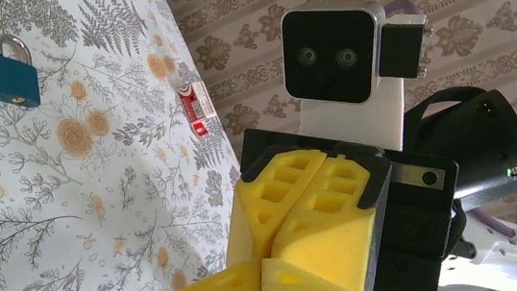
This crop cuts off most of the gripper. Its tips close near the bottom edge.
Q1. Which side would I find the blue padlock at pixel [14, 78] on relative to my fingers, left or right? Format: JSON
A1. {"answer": "left"}

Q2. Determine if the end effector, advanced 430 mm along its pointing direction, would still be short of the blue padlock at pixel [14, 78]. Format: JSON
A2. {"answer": false}

